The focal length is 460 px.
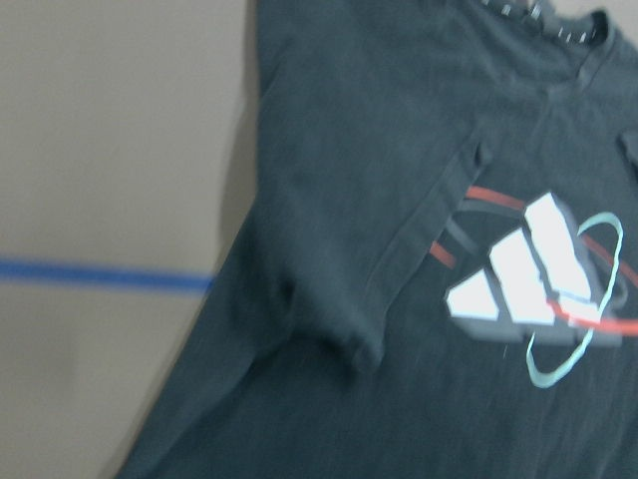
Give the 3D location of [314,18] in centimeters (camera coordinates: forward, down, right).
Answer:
(29.4, -14.2, -0.3)

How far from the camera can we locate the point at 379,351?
0.26 metres

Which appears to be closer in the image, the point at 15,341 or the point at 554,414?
the point at 15,341

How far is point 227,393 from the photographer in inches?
8.93

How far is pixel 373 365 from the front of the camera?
0.858 feet

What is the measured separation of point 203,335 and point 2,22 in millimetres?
179

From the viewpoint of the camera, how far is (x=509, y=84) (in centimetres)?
36.2

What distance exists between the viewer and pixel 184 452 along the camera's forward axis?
0.710ft

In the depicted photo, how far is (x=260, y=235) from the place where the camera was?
0.25 metres

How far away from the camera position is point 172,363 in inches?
8.71

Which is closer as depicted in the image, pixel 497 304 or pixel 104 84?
pixel 104 84

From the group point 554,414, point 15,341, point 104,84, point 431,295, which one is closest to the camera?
point 15,341

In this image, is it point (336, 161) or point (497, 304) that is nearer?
point (336, 161)

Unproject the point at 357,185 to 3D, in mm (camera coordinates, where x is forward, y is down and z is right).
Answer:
(283, -35, 23)

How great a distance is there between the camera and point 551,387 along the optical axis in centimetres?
31.5

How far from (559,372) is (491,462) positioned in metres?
0.09

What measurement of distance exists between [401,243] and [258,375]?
0.12 metres

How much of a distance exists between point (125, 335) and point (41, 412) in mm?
44

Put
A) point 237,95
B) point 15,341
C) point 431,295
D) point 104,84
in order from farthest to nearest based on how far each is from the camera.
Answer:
point 431,295 → point 237,95 → point 104,84 → point 15,341

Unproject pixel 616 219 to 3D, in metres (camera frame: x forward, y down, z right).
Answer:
(0.381, -0.019, 0.245)

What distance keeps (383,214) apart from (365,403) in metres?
0.11

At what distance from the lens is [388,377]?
0.27 metres

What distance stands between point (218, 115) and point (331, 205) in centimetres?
8.1
